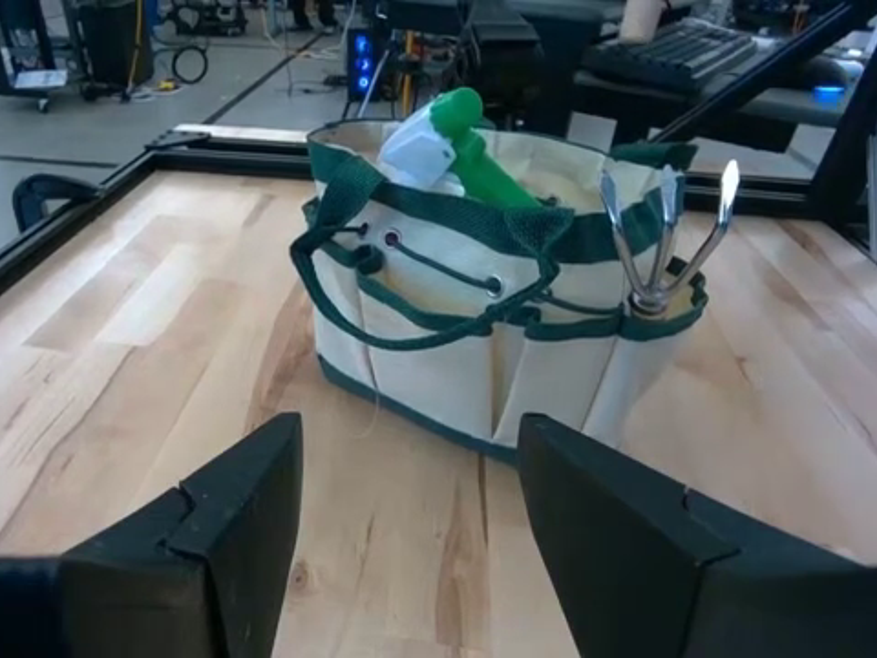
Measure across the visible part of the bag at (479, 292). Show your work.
Actual span ≈ 18.7 cm
Endpoints: (301, 279), (702, 309)
Span in the image = √((702 − 301)² + (309 − 279)²) = 402 px
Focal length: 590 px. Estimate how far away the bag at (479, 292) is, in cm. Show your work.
Distance from the camera = focal length × actual span ÷ span in the image = 590 × 18.7 ÷ 402 = 27.4 cm
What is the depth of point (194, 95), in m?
4.019
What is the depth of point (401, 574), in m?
0.270
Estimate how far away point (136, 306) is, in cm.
44.8
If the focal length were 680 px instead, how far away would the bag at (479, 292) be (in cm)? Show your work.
Distance from the camera = focal length × actual span ÷ span in the image = 680 × 18.7 ÷ 402 = 31.6 cm
